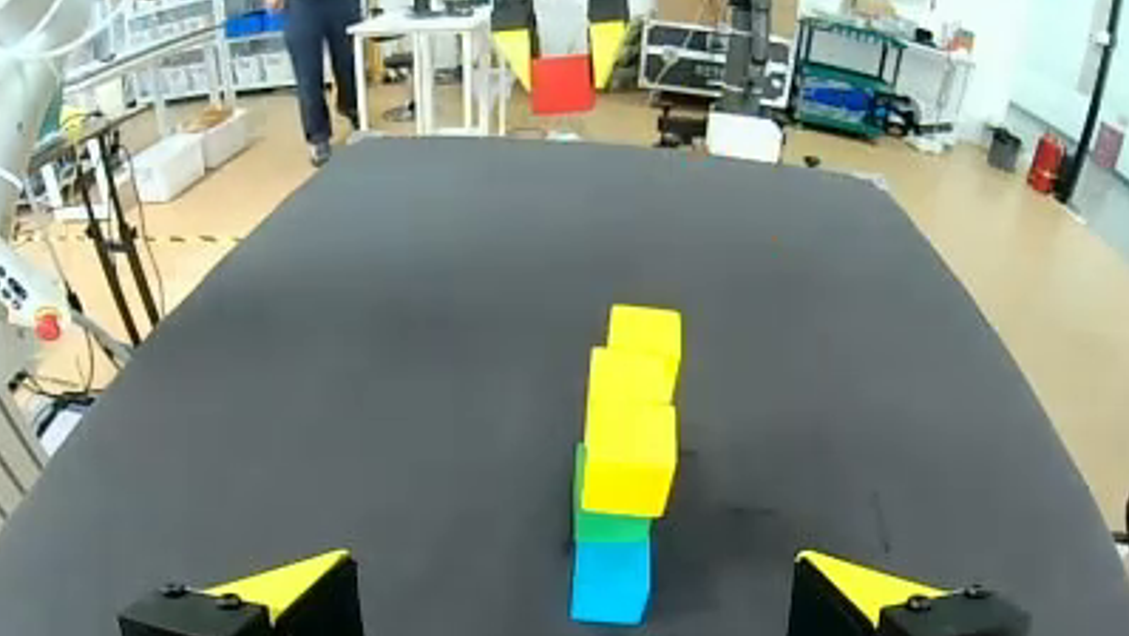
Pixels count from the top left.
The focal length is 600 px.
Quick check: width of the yellow cube seen at (631, 441)? Roughly is fine.
Answer: About 32 mm
